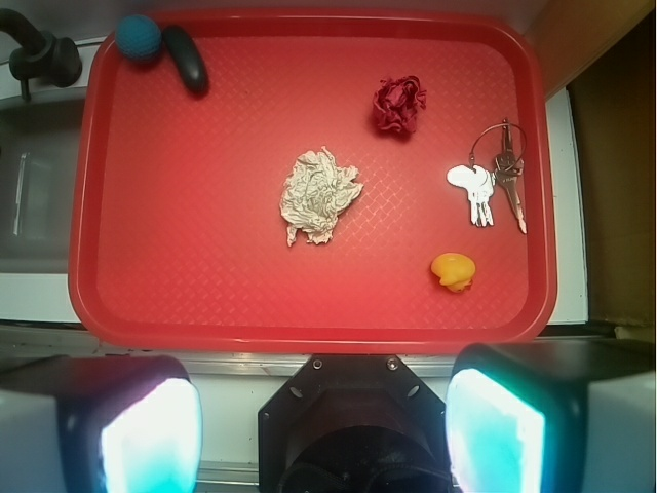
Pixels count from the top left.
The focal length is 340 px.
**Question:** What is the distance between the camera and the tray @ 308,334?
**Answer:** Approximately 28.3 centimeters.

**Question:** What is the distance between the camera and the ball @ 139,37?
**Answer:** Approximately 28.6 centimeters.

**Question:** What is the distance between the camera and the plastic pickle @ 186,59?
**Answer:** Approximately 29.3 centimeters.

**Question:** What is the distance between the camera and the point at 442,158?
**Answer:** Approximately 30.2 centimeters.

